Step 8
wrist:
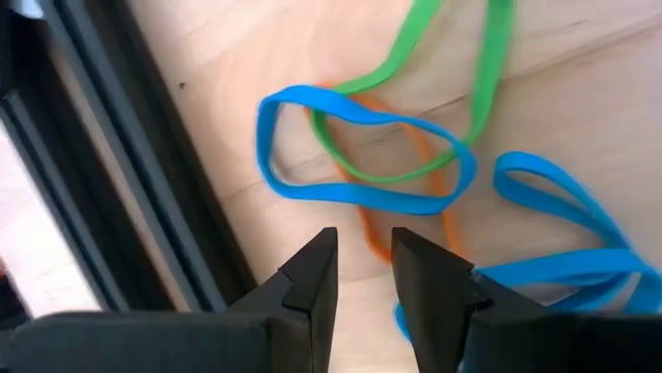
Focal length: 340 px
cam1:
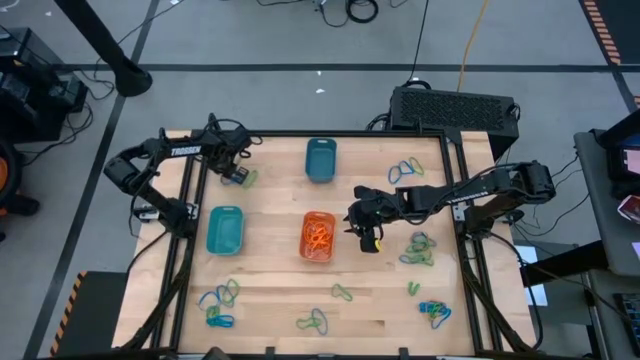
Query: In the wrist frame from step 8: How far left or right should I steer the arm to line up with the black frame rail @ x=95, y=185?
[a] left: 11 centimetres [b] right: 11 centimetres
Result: a
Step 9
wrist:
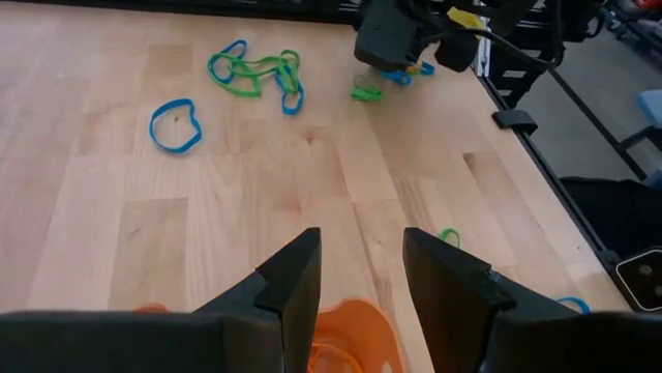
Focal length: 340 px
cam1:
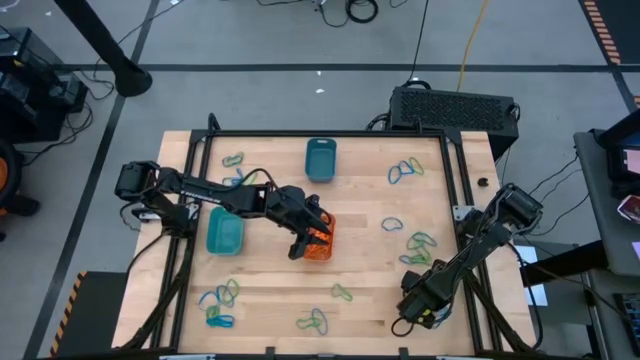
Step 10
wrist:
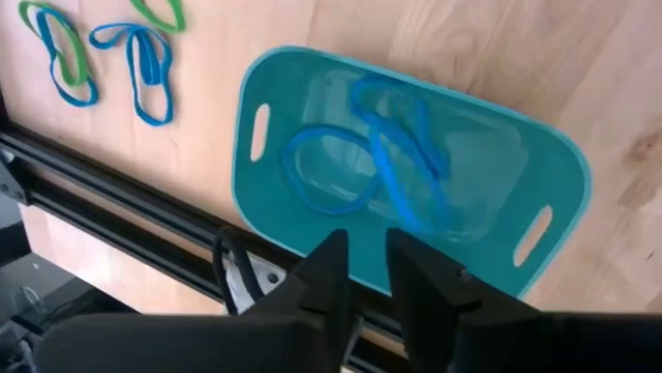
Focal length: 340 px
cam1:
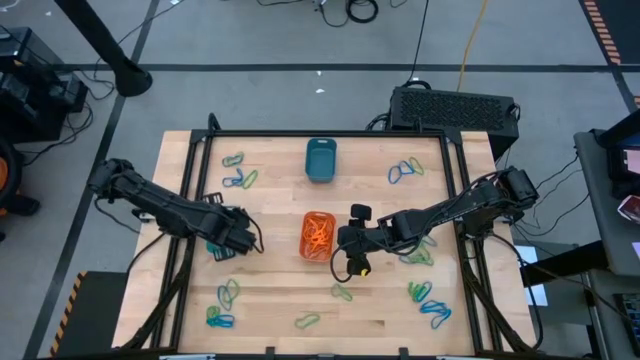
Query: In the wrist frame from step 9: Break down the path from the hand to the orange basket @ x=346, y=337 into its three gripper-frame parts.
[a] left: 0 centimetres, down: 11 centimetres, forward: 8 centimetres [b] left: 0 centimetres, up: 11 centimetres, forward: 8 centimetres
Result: a
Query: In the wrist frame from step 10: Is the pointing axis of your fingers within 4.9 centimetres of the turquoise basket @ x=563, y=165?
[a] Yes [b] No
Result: b
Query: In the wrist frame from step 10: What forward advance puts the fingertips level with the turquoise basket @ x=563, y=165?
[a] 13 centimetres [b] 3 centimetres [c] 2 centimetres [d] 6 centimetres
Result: b
